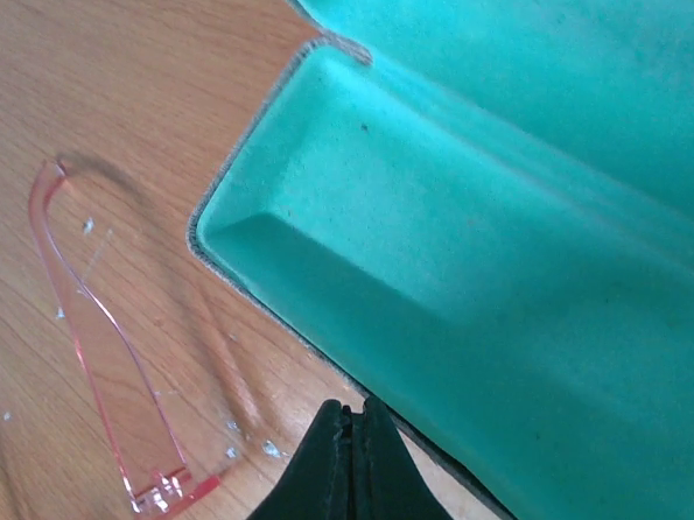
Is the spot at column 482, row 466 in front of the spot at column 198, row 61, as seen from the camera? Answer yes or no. Yes
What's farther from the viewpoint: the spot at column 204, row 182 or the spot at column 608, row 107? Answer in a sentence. I'd go with the spot at column 204, row 182.
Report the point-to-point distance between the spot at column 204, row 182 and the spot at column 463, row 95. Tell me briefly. About 3.5 inches, straight-line.
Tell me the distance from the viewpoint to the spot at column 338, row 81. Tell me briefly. About 4.9 inches from the camera.
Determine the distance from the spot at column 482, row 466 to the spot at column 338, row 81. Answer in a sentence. It's about 4.1 inches.
